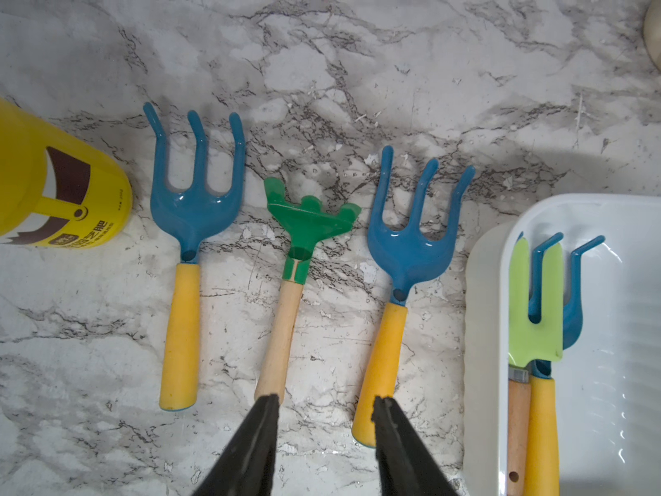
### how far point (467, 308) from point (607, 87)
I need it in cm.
23.1 centimeters

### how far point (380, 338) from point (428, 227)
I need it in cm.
9.7 centimeters

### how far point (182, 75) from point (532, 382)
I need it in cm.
36.6 centimeters

